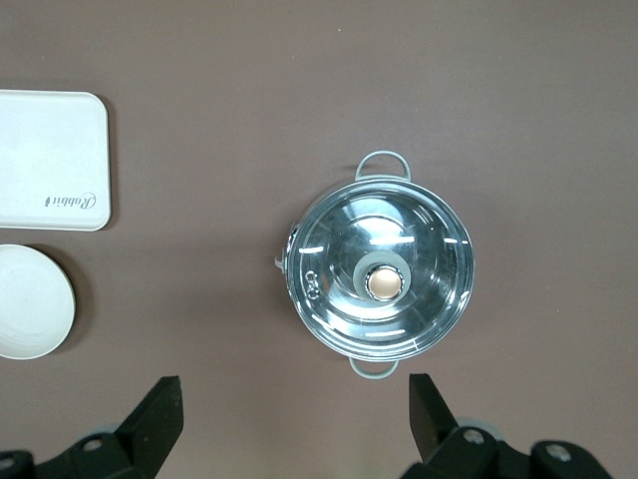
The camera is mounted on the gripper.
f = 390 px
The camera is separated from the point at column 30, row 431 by 69.4 centimetres.
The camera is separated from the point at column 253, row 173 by 62.0 centimetres.
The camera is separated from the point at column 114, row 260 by 64.8 centimetres.
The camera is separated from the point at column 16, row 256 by 63.9 centimetres.
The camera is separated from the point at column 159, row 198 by 63.1 centimetres.
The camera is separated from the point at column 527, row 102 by 58.9 centimetres.
